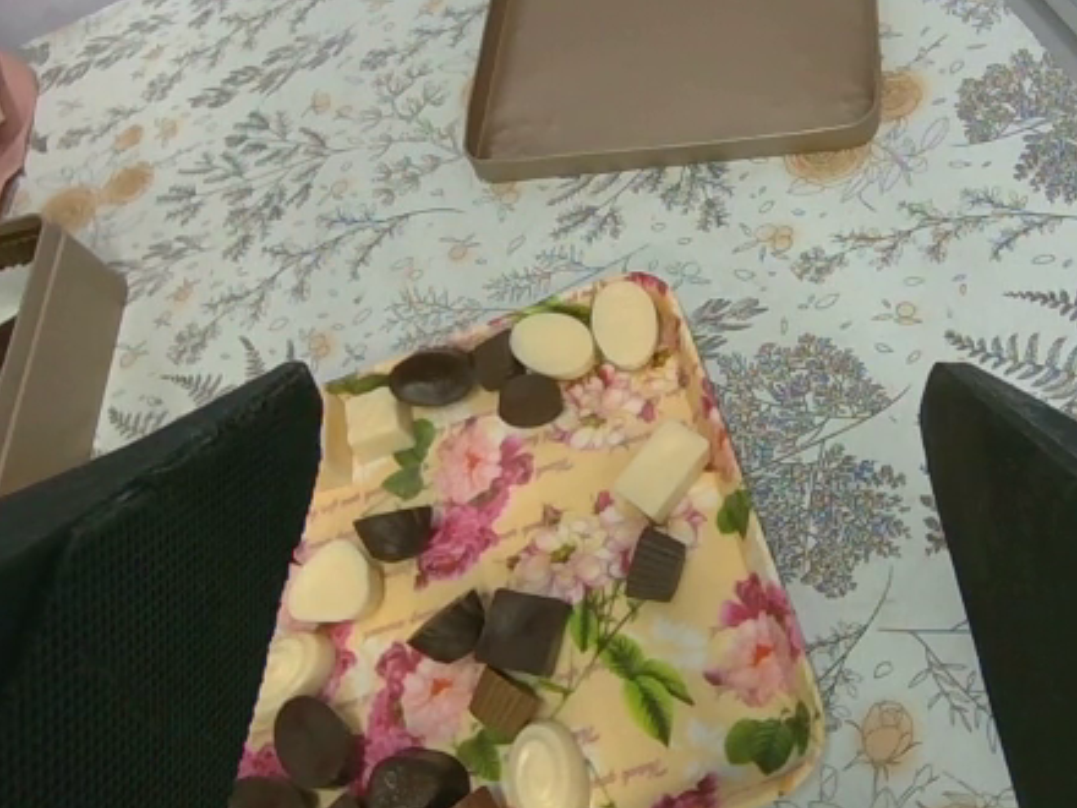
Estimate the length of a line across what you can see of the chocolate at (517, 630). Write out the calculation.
Actual size: about 2.8 cm
Opposite edges: (486, 622), (562, 643)
Size in pixels = sqrt((562 - 486)^2 + (643 - 622)^2) = 79 px
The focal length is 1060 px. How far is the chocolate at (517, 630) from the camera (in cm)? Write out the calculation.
Depth = focal length * actual size / size in pixels = 1060 * 2.8 / 79 = 37.6 cm
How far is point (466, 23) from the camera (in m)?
0.599
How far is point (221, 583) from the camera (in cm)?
11.3
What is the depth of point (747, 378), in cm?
43.2
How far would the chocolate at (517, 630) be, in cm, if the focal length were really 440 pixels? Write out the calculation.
Depth = focal length * actual size / size in pixels = 440 * 2.8 / 79 = 15.6 cm
